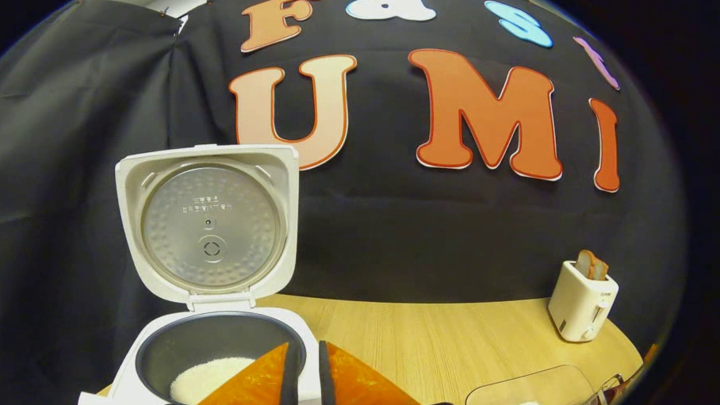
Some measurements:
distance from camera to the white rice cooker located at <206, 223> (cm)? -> Somewhere near 29.6 cm.
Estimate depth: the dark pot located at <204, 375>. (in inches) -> Roughly 9.3 in.
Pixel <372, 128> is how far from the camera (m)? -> Around 0.539 m.
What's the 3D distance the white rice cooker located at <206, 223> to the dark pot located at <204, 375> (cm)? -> Straight line: 26.6 cm.
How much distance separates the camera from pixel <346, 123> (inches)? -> Depth: 21.5 in.
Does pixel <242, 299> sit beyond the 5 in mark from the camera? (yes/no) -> Yes.
